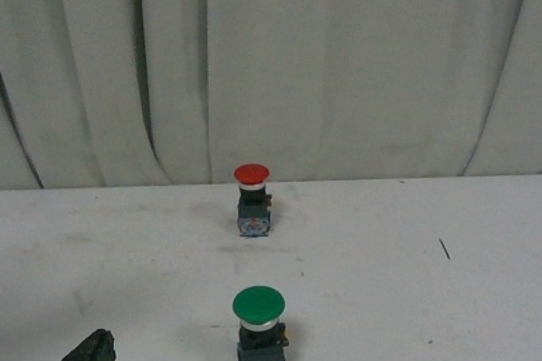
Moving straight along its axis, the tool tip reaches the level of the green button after 0.230 metres.
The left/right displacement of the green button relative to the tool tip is 0.017 metres left.
